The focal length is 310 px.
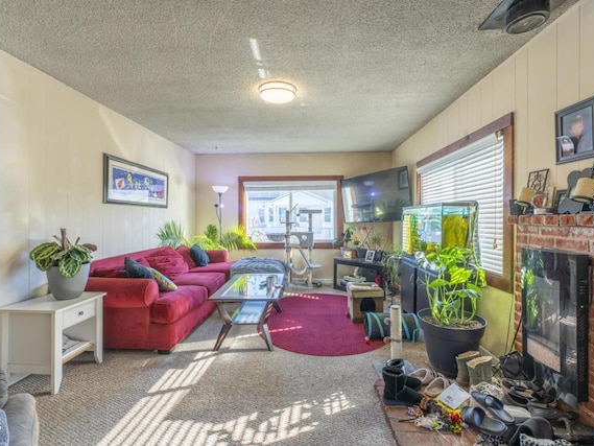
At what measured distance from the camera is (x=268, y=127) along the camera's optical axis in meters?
4.13

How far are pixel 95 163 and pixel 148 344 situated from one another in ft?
6.37

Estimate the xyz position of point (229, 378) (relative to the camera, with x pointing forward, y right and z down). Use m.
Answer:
(2.32, -0.51, 1.16)

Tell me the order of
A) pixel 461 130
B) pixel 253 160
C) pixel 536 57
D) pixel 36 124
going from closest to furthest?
pixel 536 57
pixel 36 124
pixel 461 130
pixel 253 160

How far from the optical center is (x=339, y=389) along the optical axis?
7.20 ft

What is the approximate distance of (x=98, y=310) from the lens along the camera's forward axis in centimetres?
252

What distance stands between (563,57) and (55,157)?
3801mm

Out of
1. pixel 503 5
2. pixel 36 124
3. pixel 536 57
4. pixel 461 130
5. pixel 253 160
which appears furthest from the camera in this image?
pixel 253 160

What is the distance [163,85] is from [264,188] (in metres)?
3.24

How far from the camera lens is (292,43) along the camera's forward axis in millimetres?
2108

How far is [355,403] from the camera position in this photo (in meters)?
2.02

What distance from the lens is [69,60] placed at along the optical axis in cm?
232

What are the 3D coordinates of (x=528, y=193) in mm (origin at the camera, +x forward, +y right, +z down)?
(2024, 1484, -187)

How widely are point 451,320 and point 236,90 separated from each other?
105 inches

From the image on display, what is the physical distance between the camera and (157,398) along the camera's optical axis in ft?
6.79

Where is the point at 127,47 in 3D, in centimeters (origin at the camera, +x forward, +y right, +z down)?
(215, -118, -122)

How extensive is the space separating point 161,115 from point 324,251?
3.49m

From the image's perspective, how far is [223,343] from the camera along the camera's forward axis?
2979 mm

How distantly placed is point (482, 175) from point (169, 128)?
377 centimetres

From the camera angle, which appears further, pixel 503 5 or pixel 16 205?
pixel 16 205

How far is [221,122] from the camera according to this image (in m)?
3.89

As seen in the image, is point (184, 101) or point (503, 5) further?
point (184, 101)

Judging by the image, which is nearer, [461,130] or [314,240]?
[461,130]
